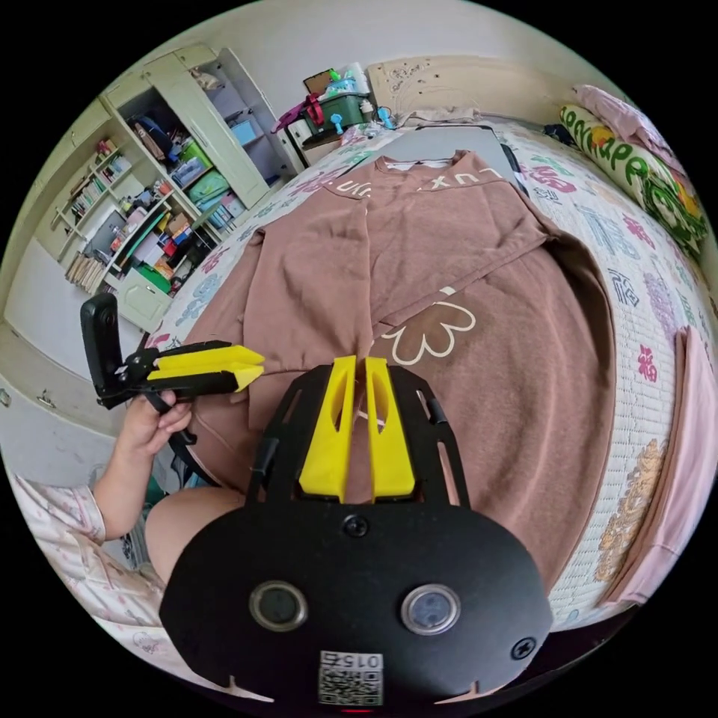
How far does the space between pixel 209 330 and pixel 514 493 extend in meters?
0.71

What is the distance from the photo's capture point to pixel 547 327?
0.24 meters

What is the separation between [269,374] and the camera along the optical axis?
1.082ft

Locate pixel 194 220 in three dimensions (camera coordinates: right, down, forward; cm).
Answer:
(-260.3, -229.7, 221.1)

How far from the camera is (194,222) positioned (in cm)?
222.5

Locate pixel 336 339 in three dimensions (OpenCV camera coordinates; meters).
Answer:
(-0.037, -0.041, 0.319)

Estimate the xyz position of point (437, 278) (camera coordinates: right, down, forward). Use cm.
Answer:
(12.5, -14.4, 31.4)

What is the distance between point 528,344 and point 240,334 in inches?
20.54

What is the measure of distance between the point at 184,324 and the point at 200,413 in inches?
21.00

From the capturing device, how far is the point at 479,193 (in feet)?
1.31

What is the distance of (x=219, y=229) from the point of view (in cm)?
270.1

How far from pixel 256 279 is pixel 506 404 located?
563 millimetres

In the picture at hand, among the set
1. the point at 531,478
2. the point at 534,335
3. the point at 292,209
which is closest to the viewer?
the point at 531,478

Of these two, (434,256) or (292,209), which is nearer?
(434,256)

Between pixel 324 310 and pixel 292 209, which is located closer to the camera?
pixel 324 310

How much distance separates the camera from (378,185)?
55.5cm

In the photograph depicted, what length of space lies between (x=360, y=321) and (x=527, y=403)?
0.26m

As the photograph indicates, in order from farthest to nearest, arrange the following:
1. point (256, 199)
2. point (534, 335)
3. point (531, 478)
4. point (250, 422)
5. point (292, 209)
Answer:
point (256, 199) → point (292, 209) → point (250, 422) → point (534, 335) → point (531, 478)

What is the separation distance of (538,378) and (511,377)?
0.128ft

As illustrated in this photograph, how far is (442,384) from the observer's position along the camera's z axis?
266mm

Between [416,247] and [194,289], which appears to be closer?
[416,247]

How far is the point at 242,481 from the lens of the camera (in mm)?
304

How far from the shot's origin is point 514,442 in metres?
0.20
